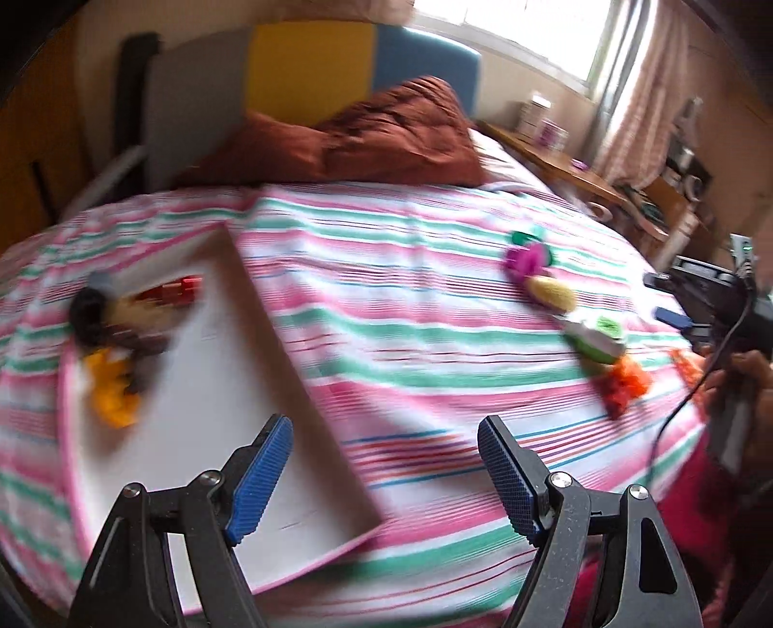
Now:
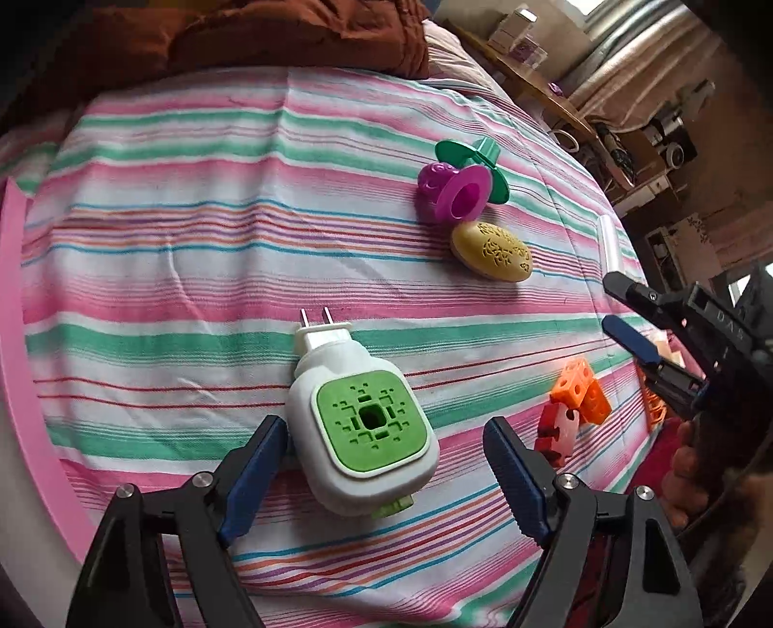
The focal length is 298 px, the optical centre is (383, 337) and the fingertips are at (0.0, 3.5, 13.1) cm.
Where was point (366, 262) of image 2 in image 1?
[487, 301]
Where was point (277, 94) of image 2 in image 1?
[406, 206]
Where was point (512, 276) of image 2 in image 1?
[569, 307]
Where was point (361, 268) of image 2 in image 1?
[485, 304]
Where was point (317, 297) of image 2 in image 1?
[467, 316]
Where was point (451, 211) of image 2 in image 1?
[525, 273]
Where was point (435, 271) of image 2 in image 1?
[522, 307]
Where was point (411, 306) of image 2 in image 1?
[515, 323]
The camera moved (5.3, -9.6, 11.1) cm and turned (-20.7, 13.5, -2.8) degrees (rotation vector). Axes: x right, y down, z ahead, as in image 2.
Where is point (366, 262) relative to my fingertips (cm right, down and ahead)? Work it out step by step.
Match in image 1: (487, 301)
Lens distortion: small
Corrected for the turn = (487, 301) rotated by (20.7, -13.5, 2.8) degrees = (424, 191)
Disparity in y = 191 - 262 = -71 px
Pixels from centre = 191 - 337 = -146 px
Depth = (focal length × move down - pixels from centre × move ahead) / disparity = (298 × (-9.6) - (-146) × 11.1) / (-71) = (-2860.8 - (-1620.6)) / (-71) = -1240.2 / (-71) = 17.5 cm
Right of the camera ≈ -1.1 cm
Down from the camera ≈ -4.6 cm
Offset = (right, down, depth) - fingertips = (-1.1, -4.6, 17.5) - (0.0, 3.5, 13.1) = (-1.1, -8.1, 4.4) cm
Would closing now pinch that exact spot? no
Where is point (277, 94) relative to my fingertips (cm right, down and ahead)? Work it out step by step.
Match in image 1: (406, 206)
Lens distortion: too large to triangulate
Estimated depth ≈ 18.0 cm
Right of the camera ≈ -9.2 cm
Down from the camera ≈ -21.0 cm
Offset = (right, down, depth) - fingertips = (-9.2, -21.0, 18.0) - (0.0, 3.5, 13.1) = (-9.2, -24.5, 4.9) cm
Would closing now pinch that exact spot? no
